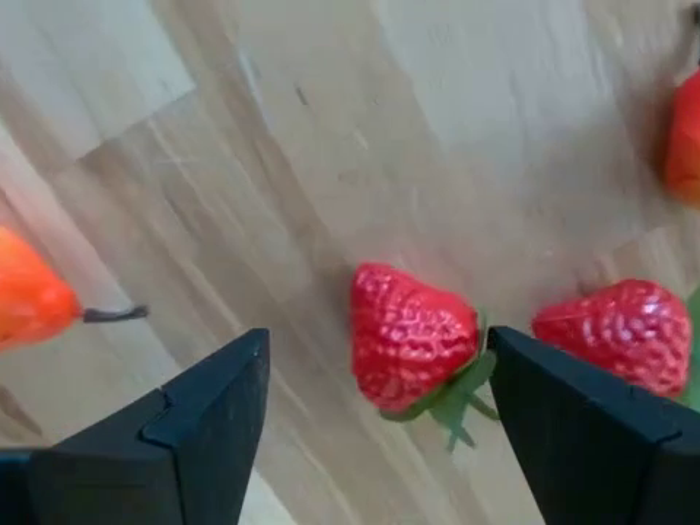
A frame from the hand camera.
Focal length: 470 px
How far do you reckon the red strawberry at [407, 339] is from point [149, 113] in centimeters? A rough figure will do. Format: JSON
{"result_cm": 8}
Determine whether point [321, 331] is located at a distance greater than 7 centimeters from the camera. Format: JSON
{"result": true}
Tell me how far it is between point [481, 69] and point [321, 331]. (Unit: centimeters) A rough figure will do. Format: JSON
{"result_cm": 8}
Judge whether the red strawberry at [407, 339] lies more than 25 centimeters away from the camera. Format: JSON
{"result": false}
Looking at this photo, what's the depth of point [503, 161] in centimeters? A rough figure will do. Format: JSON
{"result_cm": 12}
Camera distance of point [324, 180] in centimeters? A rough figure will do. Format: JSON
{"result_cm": 12}
